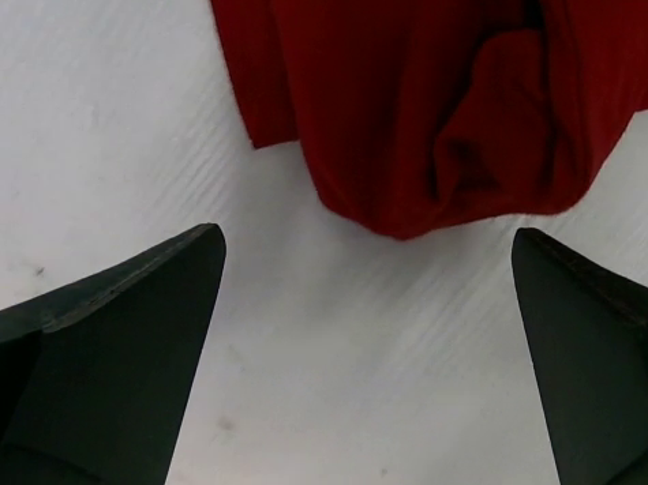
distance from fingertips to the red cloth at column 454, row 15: 7cm
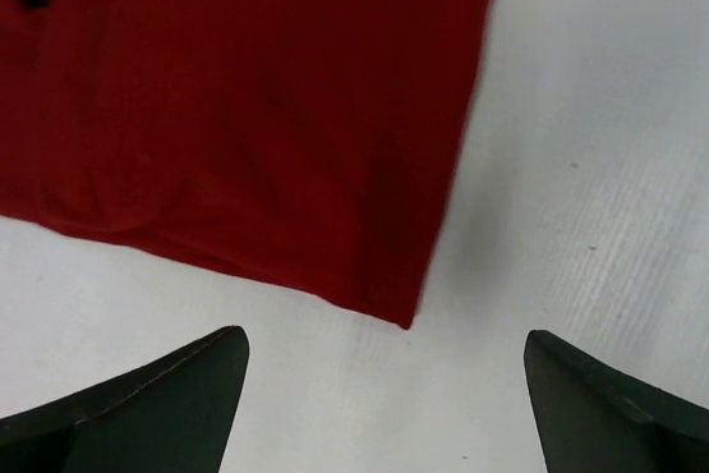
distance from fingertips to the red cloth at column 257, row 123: 14cm
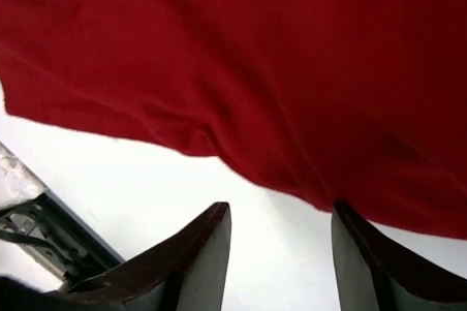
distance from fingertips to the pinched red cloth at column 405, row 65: 7cm
